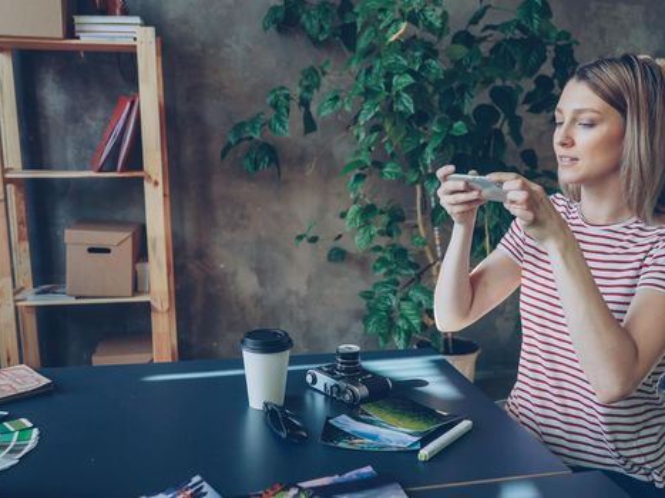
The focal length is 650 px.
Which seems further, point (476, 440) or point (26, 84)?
point (26, 84)

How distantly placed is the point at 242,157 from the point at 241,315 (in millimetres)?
869

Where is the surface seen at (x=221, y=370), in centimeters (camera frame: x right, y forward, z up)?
(-27, 160, -30)

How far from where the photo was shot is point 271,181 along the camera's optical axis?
3.57 metres

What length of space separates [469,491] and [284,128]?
7.62 ft

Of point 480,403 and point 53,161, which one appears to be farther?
point 53,161

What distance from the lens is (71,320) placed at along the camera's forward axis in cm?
348

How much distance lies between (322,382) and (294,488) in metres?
0.44

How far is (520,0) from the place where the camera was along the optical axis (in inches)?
144

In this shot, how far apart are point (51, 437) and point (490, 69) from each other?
95.5 inches

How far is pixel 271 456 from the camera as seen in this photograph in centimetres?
115

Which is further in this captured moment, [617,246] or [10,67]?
[10,67]

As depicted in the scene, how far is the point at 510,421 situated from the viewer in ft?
4.20

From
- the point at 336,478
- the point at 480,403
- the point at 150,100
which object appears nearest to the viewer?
the point at 336,478

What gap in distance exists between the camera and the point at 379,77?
2.91 m

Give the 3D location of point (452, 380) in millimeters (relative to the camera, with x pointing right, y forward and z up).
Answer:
(283, 1529, -312)

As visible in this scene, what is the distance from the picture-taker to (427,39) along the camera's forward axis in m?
3.56

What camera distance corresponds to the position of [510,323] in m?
3.89

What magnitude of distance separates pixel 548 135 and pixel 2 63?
9.56 ft

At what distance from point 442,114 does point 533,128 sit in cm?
97

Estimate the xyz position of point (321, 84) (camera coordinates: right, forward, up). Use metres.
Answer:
(-0.06, 3.36, 0.85)

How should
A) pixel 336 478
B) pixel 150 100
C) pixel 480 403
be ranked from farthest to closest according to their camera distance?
pixel 150 100
pixel 480 403
pixel 336 478

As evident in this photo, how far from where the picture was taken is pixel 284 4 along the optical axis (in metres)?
3.23
